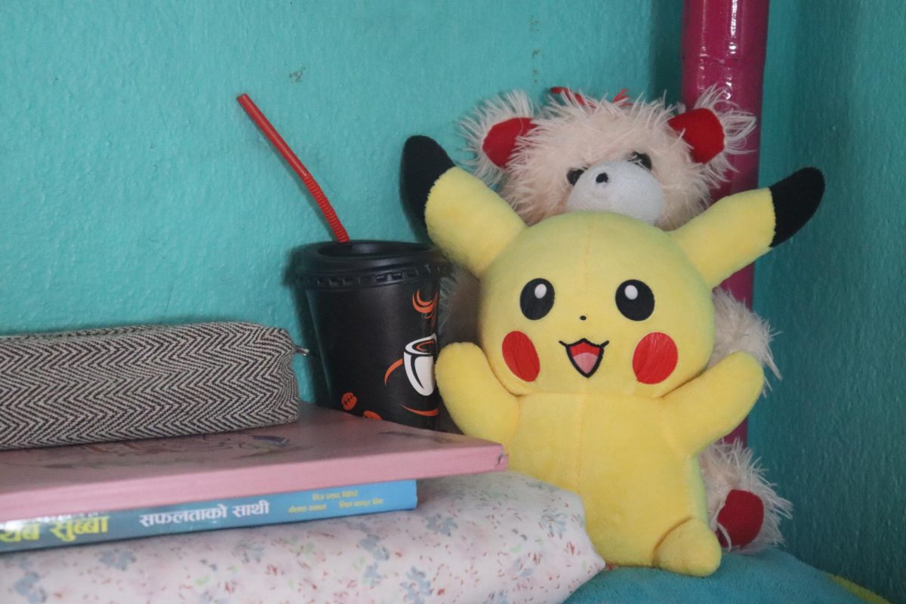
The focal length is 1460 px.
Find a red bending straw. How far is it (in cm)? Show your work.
Location: (295, 167)
Edge pixels: (241, 94), (348, 239)
Apparent size = sqrt((348 - 241)**2 + (239 - 94)**2) = 180 px
Real size ~ 10.7 cm
Distance from the camera = focal length * real size / apparent size = 1460 * 10.7 / 180 = 86.8 cm
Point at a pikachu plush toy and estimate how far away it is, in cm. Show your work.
Location: (604, 346)
Edge pixels: (423, 137), (716, 564)
Apparent size = sqrt((716 - 423)**2 + (564 - 137)**2) = 518 px
Real size ~ 28.7 cm
Distance from the camera = focal length * real size / apparent size = 1460 * 28.7 / 518 = 80.9 cm
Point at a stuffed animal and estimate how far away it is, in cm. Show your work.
Location: (651, 193)
Edge pixels: (557, 91), (778, 540)
Apparent size = sqrt((778 - 557)**2 + (540 - 91)**2) = 500 px
Real size ~ 30.7 cm
Distance from the camera = focal length * real size / apparent size = 1460 * 30.7 / 500 = 89.6 cm
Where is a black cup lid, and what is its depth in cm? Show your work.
Location: (365, 263)
Edge pixels: (291, 266), (447, 262)
Apparent size = sqrt((447 - 291)**2 + (266 - 262)**2) = 156 px
Real size ~ 8.9 cm
Distance from the camera = focal length * real size / apparent size = 1460 * 8.9 / 156 = 83.3 cm
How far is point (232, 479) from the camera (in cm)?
68.4
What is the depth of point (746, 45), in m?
0.909
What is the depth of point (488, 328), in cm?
82.7
